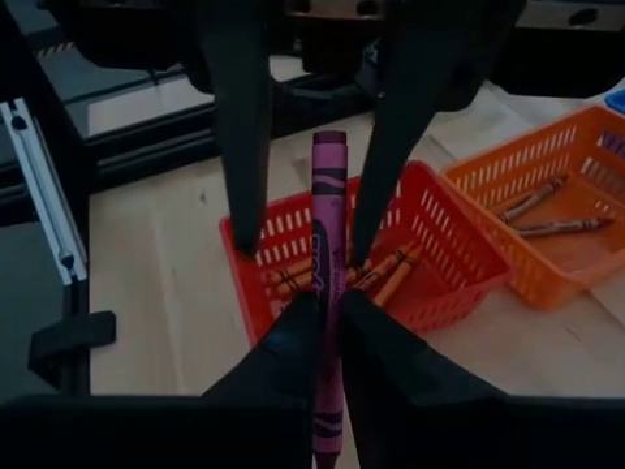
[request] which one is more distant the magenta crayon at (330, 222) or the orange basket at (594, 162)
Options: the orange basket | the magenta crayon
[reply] the orange basket
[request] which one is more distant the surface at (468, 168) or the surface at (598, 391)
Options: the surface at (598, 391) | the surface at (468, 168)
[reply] the surface at (468, 168)
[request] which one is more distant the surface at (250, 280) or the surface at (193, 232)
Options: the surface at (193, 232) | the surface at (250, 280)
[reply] the surface at (193, 232)
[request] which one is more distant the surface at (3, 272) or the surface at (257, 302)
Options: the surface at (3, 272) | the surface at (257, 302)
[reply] the surface at (3, 272)
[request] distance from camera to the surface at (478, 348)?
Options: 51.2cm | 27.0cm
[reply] 27.0cm
